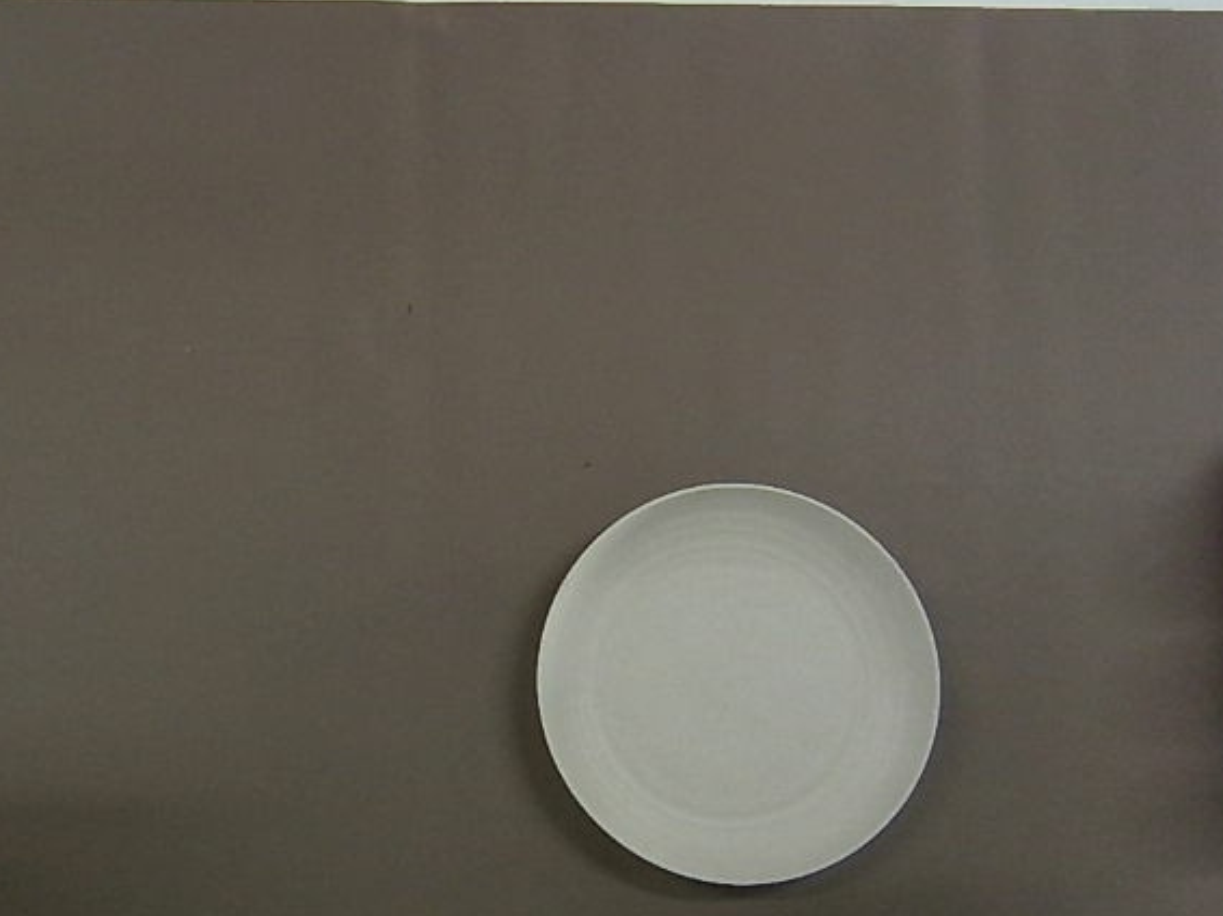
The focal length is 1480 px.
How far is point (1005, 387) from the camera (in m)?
0.88
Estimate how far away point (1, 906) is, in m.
0.84
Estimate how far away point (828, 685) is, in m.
0.85
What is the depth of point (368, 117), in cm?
89.1
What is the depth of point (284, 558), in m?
0.86
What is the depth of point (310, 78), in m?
0.89
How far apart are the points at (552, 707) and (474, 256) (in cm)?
27.5
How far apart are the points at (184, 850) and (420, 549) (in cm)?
21.9
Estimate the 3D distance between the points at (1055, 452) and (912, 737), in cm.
19.8
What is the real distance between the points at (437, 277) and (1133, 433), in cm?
42.1
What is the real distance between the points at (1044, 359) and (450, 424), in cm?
35.5
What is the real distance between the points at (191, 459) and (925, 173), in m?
0.47
